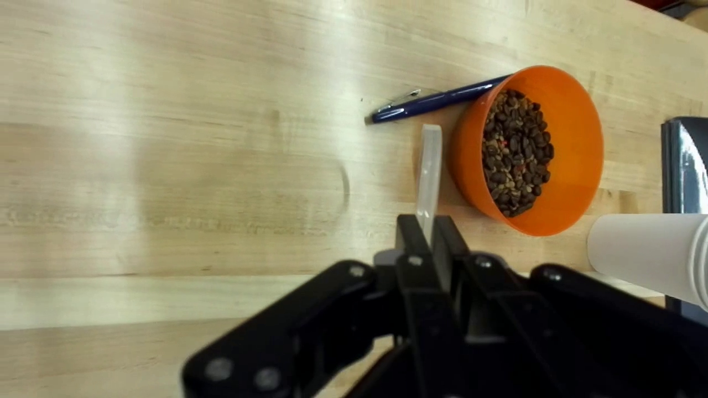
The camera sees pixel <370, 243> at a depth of 285mm.
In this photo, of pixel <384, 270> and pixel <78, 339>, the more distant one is pixel <78, 339>.
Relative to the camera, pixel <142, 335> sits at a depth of 232mm.
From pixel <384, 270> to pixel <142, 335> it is 175mm.
